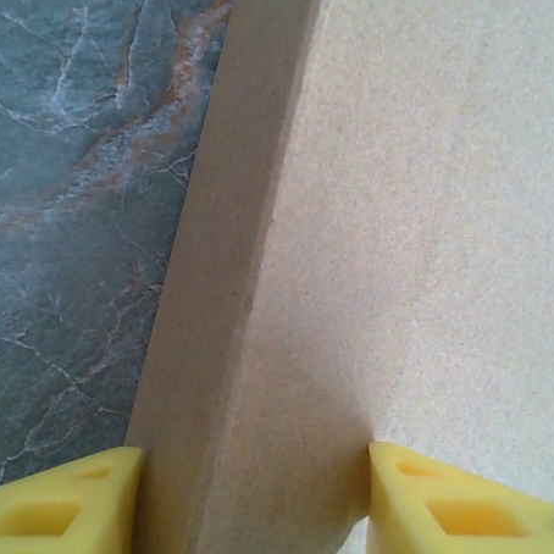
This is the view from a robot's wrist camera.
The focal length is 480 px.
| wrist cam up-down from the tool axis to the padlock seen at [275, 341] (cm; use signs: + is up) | no padlock visible |
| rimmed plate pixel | can't see any rimmed plate |
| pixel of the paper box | [432, 242] |
